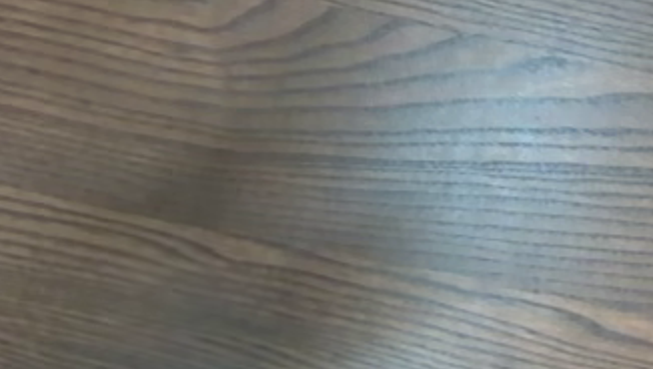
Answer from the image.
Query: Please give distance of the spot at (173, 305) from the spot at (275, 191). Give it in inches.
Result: 3
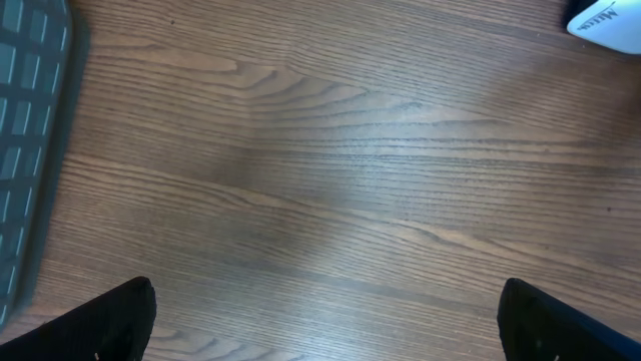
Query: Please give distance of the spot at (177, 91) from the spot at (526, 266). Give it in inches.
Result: 16
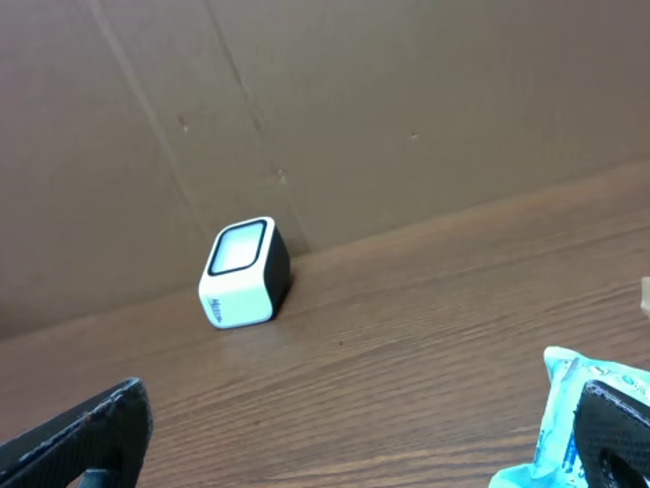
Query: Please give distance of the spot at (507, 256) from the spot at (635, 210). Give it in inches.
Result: 6
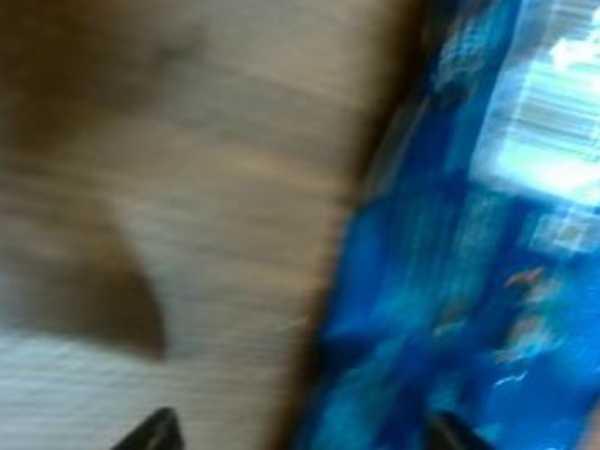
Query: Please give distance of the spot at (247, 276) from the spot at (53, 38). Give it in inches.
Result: 2
